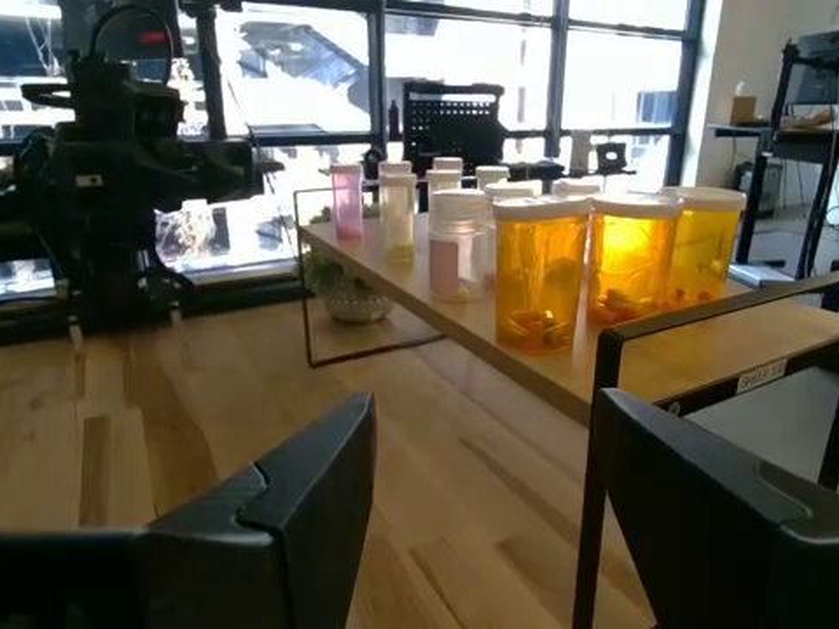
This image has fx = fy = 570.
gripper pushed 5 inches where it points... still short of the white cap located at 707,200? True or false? true
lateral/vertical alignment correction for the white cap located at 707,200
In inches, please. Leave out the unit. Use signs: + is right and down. (+4.9, -0.4)
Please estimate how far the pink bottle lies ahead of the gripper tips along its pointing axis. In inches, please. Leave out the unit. 16.4
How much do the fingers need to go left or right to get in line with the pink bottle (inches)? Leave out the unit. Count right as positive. -3.7
